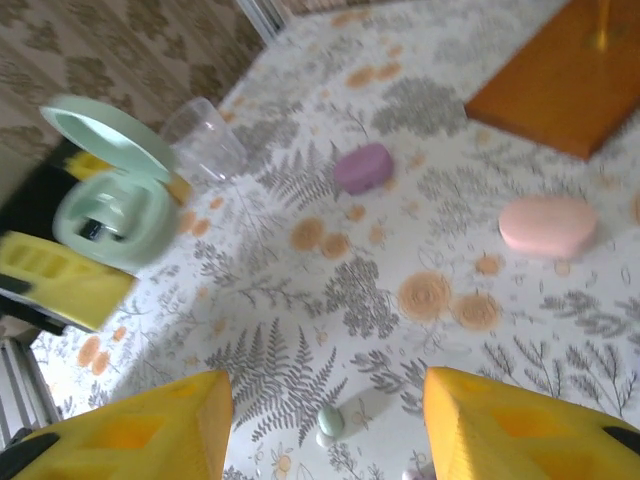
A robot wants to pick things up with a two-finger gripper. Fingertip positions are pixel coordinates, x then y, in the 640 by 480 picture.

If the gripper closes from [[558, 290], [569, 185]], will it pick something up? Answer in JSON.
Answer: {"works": true}

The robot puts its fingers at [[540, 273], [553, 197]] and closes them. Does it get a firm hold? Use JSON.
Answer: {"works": true}

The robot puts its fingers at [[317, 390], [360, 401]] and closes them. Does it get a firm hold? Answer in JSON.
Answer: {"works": false, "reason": "misses"}

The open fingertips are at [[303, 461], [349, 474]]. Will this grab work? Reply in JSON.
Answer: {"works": false, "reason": "misses"}

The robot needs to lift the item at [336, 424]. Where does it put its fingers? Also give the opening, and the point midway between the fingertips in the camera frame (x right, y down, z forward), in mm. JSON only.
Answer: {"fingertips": [[310, 423], [356, 432]], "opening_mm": 39, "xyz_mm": [7, 138, 286]}

